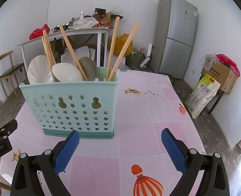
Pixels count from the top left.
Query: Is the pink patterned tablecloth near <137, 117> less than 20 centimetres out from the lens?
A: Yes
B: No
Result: B
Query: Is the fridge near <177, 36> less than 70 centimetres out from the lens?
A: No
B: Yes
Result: A
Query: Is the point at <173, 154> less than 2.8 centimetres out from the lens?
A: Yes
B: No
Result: B
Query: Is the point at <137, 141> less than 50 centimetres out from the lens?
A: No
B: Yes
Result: B
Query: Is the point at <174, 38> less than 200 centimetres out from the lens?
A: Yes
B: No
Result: A
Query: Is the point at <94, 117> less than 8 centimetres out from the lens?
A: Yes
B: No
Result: B
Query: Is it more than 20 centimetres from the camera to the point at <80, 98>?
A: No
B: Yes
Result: A
